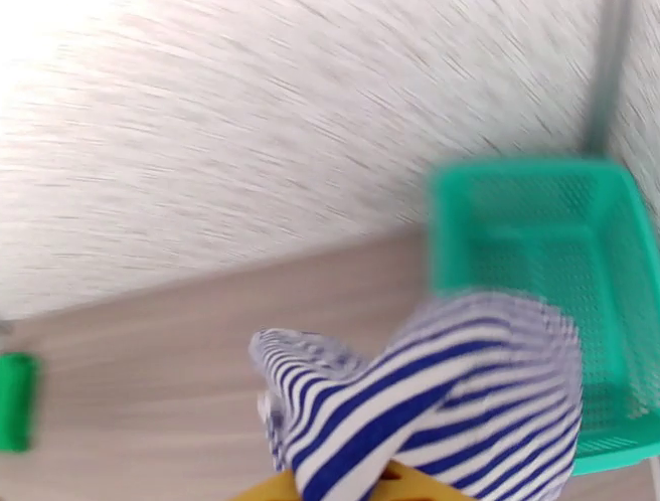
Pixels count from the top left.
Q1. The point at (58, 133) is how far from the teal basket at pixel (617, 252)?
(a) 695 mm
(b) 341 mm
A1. (a) 695 mm

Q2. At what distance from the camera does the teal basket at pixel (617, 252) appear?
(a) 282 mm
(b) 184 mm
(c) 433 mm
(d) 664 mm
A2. (c) 433 mm

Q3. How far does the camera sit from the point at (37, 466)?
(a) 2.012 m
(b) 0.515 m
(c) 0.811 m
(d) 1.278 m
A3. (b) 0.515 m

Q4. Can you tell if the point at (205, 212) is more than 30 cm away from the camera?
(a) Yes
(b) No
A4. (a) Yes

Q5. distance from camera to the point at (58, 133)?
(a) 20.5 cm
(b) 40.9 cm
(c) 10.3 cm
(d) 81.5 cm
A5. (b) 40.9 cm

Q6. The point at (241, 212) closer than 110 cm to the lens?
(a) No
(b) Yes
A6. (b) Yes

